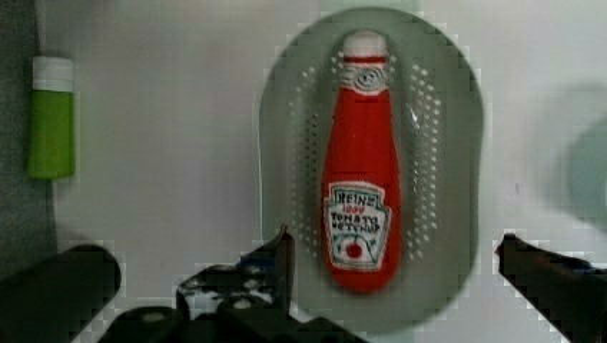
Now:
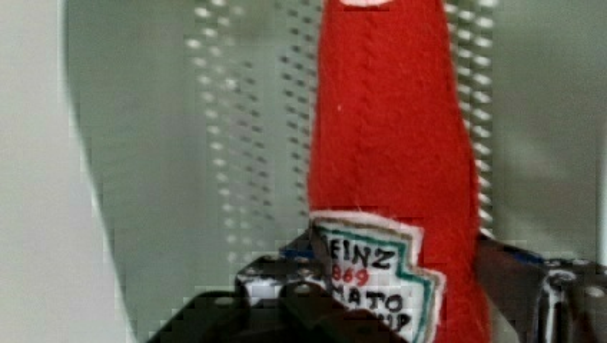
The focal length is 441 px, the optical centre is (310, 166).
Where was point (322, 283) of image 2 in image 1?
on the gripper
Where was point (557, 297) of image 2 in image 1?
on the gripper
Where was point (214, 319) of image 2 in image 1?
on the gripper
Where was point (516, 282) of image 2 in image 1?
on the gripper
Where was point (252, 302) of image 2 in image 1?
on the gripper
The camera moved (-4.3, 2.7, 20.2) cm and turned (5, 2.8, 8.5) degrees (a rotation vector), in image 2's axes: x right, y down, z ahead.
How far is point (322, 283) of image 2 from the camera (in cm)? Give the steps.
In image 1: it moves with the camera, so can't triangulate
Depth ≈ 11.7 cm
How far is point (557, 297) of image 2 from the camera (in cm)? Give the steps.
In image 1: it moves with the camera, so can't triangulate
Depth ≈ 11.5 cm
